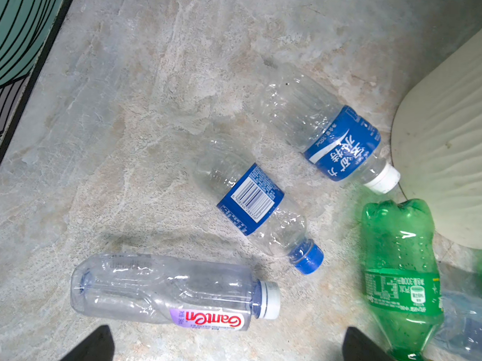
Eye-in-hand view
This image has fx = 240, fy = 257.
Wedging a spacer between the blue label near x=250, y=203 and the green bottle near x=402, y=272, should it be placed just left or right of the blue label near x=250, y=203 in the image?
Right
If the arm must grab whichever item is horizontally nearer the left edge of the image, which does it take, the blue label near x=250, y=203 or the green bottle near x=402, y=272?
The blue label
